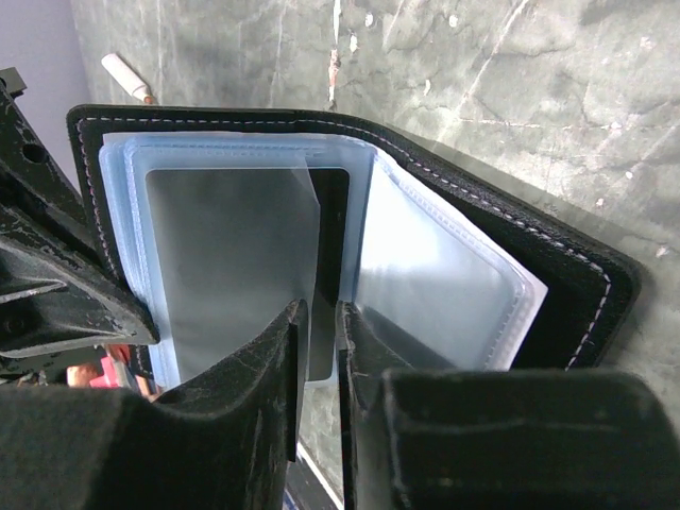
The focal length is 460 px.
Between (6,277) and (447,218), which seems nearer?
(447,218)

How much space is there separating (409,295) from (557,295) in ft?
0.140

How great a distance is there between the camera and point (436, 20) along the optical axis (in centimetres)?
10.1

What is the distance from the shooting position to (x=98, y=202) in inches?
4.92

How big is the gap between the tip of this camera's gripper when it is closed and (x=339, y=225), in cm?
3.1

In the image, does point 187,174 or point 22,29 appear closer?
point 187,174

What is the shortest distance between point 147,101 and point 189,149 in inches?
8.67

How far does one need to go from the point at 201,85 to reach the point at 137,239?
0.130 meters

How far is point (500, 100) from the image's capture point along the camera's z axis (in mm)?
93

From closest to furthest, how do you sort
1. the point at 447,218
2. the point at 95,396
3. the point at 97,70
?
1. the point at 95,396
2. the point at 447,218
3. the point at 97,70

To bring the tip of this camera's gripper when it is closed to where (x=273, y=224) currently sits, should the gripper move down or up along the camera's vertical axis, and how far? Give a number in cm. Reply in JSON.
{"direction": "up", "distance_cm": 2.7}

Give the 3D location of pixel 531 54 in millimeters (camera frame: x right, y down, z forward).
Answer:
(36, -37, 85)

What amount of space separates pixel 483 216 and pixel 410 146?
0.030 m

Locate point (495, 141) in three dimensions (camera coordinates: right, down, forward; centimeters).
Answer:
(3.3, -2.4, 9.7)

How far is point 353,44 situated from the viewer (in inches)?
4.96

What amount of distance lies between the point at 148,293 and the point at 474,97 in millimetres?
107

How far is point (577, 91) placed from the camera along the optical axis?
0.080 meters

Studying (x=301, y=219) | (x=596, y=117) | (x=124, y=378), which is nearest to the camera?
(x=596, y=117)

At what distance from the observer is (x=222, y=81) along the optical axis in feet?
0.681

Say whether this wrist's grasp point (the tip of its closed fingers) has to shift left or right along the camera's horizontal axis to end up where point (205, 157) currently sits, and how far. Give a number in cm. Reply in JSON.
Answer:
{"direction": "left", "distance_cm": 2.9}

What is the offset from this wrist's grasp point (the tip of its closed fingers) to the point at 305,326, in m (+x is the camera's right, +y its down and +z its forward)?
(-0.005, 0.004, -0.007)

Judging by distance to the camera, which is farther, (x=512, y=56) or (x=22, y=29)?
(x=22, y=29)

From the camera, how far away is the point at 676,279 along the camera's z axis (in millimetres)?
75

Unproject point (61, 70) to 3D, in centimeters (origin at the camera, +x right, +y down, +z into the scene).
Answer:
(-32.2, -21.3, 52.6)

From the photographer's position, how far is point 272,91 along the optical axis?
17.1cm

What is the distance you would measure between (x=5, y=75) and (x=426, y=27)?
0.177 metres

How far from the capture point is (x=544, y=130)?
0.285 feet
